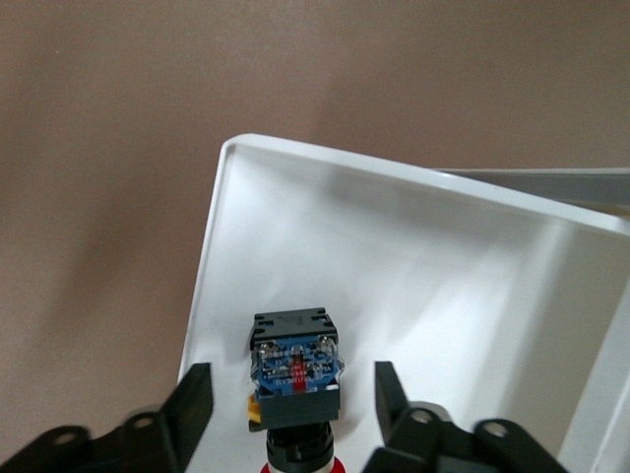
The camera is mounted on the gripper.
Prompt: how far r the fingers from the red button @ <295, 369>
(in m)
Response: 0.024

